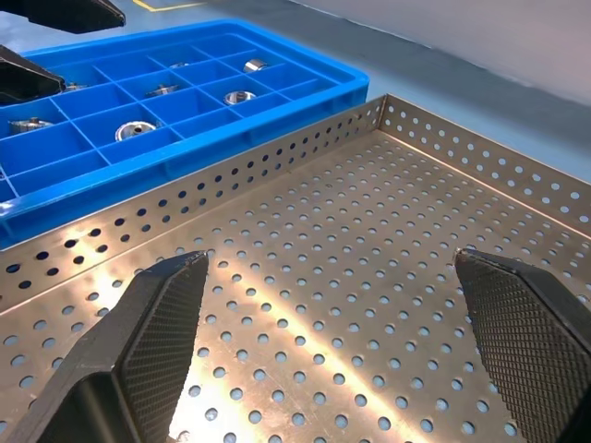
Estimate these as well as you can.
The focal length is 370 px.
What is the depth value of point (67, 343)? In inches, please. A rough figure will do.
8 inches
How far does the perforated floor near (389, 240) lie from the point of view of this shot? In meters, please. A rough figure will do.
0.30 meters
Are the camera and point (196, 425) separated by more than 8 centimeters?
yes
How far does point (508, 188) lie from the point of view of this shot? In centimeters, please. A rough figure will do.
35 centimeters
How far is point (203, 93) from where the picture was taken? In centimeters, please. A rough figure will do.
38 centimeters
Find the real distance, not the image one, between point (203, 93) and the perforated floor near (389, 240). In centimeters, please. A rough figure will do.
24 centimeters
